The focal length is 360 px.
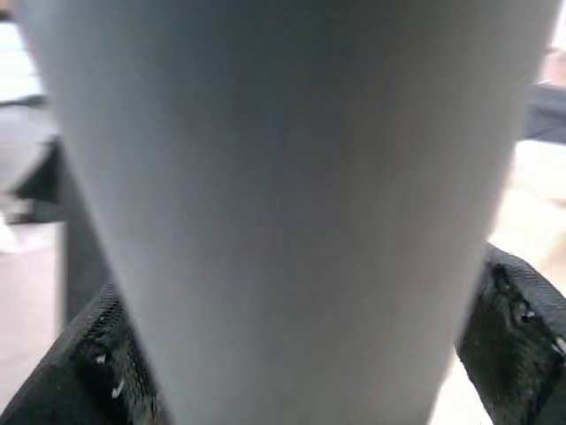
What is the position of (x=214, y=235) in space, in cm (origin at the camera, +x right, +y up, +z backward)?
(-1.0, -0.3, -4.9)

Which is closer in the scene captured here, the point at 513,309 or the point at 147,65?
the point at 147,65

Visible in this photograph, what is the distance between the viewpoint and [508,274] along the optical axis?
0.216ft

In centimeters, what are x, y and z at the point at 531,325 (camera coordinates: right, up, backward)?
(4.2, -2.0, -6.0)

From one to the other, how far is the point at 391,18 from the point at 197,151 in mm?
27

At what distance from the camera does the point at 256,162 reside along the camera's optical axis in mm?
45

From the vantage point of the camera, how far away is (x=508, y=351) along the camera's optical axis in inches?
2.57

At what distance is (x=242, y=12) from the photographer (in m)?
0.039

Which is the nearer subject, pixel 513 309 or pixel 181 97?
pixel 181 97

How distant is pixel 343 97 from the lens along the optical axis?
0.041 m

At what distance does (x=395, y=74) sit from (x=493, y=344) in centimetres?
5.8

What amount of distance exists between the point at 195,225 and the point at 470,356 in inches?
2.50

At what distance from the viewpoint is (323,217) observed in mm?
45

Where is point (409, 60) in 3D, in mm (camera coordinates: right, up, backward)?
(14, 17, -39)

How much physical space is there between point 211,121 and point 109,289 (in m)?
0.040

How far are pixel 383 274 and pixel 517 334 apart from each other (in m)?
0.034

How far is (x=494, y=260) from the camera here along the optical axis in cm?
6.9

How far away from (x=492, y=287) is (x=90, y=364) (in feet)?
0.240

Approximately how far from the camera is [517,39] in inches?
1.70

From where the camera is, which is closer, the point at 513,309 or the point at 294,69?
the point at 294,69

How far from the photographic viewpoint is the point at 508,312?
65 millimetres
